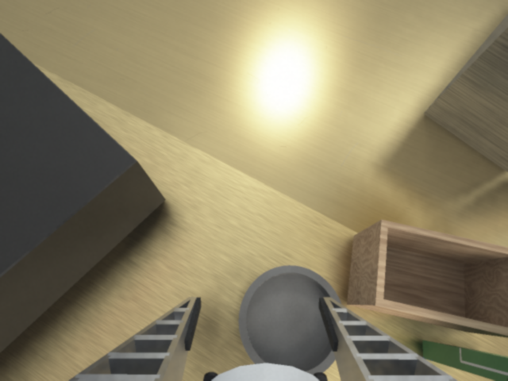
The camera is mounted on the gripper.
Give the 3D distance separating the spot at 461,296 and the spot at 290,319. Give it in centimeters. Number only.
12
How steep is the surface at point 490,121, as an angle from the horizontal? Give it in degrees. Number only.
90
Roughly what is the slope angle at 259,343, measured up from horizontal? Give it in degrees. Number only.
0
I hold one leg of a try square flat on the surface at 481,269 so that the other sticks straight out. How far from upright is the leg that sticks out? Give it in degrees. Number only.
90
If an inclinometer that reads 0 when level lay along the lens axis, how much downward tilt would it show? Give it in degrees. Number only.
70
